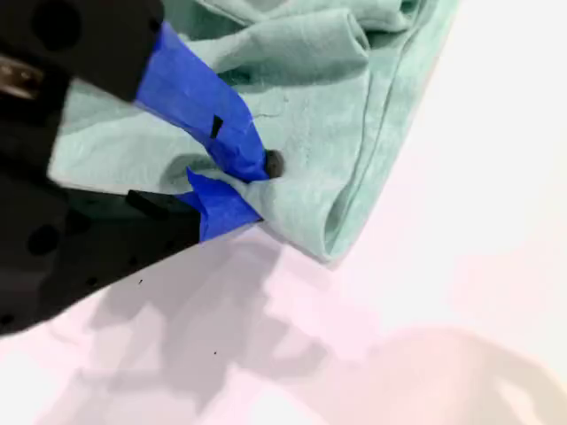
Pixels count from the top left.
Q1. Next, the distance between point (431, 186) and point (318, 206). Give it in m. Reply in plain English.
A1. 0.037 m or so.

Q2. At what distance from the camera does point (491, 362) appear? Give it in m. Reply in plain English.
A2. About 0.107 m.

Q3. Please verify whether the lens is less than 0.2 m from point (309, 312). Return a boolean.
A3. True

